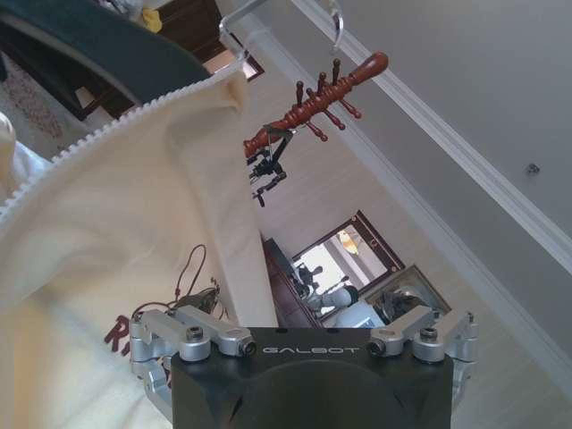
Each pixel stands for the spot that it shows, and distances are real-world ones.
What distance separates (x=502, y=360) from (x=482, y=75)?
2430mm

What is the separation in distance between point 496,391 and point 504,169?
1919mm

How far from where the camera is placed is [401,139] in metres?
3.331

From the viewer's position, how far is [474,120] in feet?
8.249

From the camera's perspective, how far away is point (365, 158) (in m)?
3.979

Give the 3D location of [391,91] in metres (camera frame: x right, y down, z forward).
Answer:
(0.961, -1.098, 3.057)

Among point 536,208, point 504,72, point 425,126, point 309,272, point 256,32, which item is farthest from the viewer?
point 256,32

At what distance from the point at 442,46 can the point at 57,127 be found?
2934 mm

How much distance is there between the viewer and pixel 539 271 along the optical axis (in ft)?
8.687

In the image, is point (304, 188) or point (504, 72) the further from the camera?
point (304, 188)

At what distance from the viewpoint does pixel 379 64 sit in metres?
1.502

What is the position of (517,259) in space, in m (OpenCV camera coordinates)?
(1.904, 0.347, 2.807)

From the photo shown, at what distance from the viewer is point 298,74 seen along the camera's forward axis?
14.788ft

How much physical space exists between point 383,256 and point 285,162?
60.91 inches

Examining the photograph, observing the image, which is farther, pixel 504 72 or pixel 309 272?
pixel 309 272

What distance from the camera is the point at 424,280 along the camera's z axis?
3.401 meters

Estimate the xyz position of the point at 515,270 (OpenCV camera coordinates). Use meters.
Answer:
(1.956, 0.451, 2.916)

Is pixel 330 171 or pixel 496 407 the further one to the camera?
pixel 330 171

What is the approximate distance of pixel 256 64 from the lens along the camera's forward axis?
186.48 inches

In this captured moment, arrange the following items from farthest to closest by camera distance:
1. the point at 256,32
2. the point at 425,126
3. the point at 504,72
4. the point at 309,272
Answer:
the point at 256,32 > the point at 309,272 > the point at 425,126 > the point at 504,72

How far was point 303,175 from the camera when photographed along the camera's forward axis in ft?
13.212

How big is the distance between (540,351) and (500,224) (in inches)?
50.61

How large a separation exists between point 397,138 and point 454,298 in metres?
1.618
